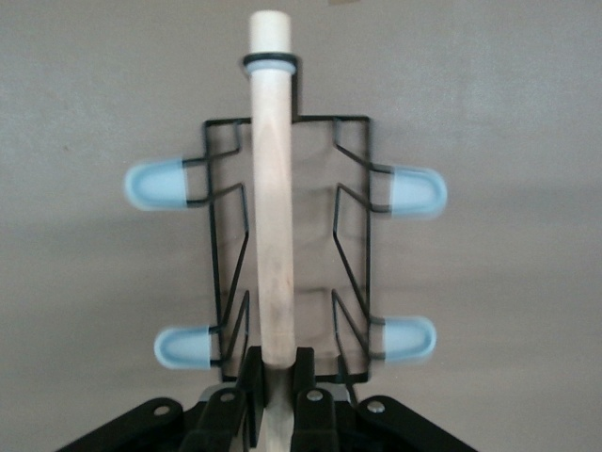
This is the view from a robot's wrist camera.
**depth from camera for the rod at (273, 207)
I need it in mm.**
Around 128 millimeters.

**If you stretched a string from the surface at (12, 140) straight to the surface at (143, 259), how long would it be (mm)?**
Around 138 millimeters.

**Estimate depth: the surface at (332, 261). I need it in mm.**
Around 309 millimeters.

**Tell me the distance between the rod at (273, 207) and the surface at (332, 261). I need it in mm.**
Around 187 millimeters.

**please estimate depth for the surface at (26, 107)
I need it in mm.**
Around 284 millimeters.

**How far does the surface at (148, 34) lie from the point of view of this shot (mm)?**
Around 275 millimeters.

**The surface at (143, 259) is how far from the camera (mm)?**
Around 307 millimeters.

**Checking: how far is the surface at (12, 140) from my camera right now (mm)?**
Around 289 millimeters.

